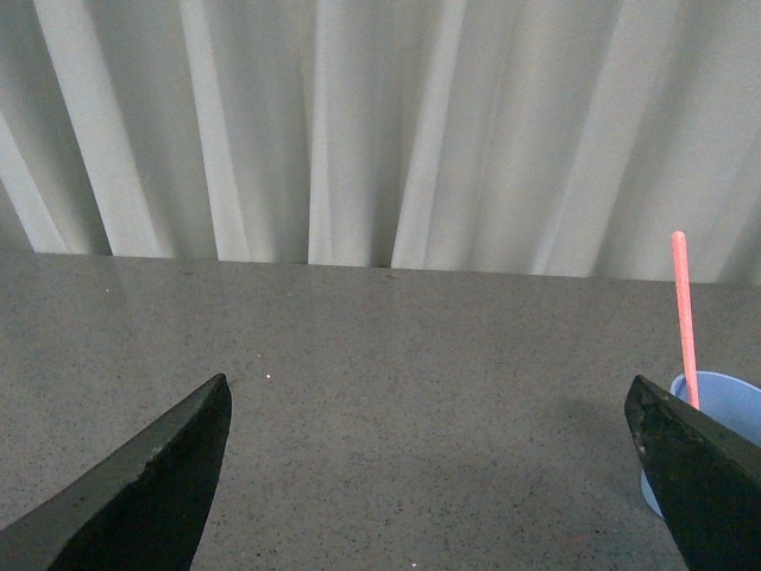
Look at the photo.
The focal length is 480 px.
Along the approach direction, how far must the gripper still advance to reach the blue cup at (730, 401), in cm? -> Around 18.4 centimeters to go.
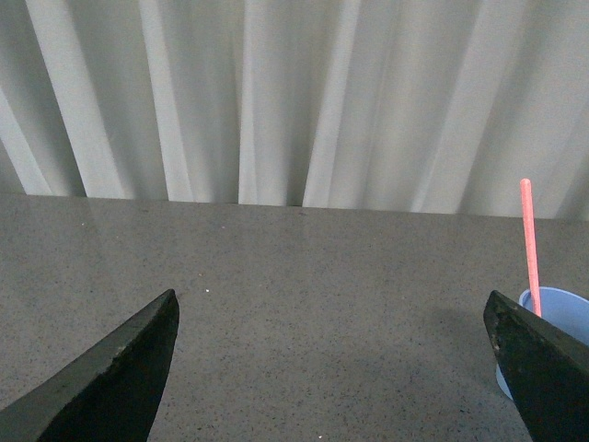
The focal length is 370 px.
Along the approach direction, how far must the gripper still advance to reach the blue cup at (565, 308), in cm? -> Around 18.5 centimeters to go.
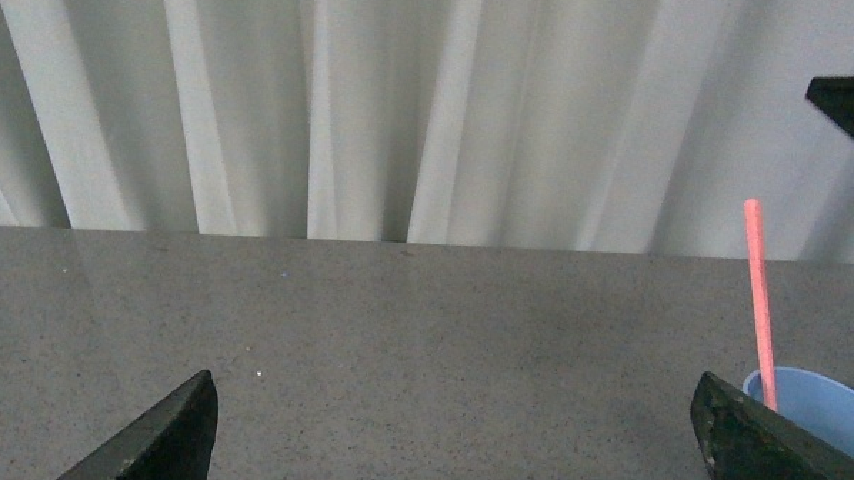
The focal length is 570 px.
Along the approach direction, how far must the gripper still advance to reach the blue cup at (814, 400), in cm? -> Around 18.4 centimeters to go.
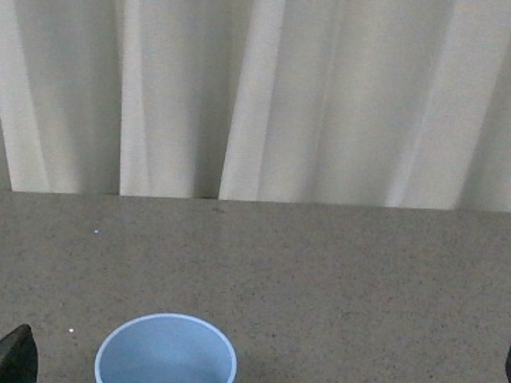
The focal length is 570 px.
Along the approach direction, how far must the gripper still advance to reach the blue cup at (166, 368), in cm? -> Around 19.6 centimeters to go.
